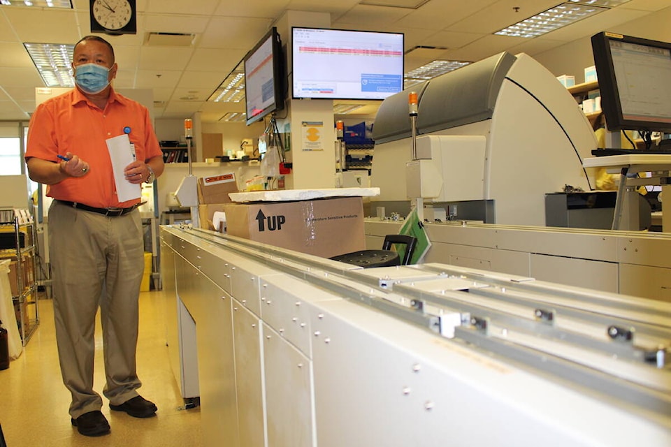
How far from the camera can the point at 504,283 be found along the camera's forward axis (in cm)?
74

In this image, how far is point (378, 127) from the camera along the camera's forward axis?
10.7 ft

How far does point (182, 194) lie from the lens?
295cm

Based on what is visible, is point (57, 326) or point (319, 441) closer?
point (319, 441)

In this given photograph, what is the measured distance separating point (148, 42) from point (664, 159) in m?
5.04

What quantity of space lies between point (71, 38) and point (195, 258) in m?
4.57

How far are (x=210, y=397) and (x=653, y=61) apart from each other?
187cm

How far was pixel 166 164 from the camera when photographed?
708 cm

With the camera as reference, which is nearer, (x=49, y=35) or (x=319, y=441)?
(x=319, y=441)

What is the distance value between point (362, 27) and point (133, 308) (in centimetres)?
388

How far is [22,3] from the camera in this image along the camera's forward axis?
4.38 m

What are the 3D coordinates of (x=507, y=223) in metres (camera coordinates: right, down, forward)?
(0.74, 0.00, 2.39)

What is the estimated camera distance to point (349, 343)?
0.59 meters

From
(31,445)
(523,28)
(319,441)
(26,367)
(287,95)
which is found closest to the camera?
(319,441)

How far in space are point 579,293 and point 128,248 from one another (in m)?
2.01

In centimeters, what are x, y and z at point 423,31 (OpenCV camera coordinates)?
(89, -194, 561)

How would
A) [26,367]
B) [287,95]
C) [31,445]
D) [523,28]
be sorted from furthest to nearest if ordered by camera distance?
[523,28] > [287,95] > [26,367] > [31,445]

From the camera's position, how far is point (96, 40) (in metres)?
2.23

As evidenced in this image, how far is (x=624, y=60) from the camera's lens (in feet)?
6.14

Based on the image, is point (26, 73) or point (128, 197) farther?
point (26, 73)

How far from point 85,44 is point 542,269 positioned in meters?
1.90

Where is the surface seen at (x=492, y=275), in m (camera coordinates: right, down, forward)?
(0.22, 0.07, 0.79)

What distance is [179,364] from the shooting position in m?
2.49
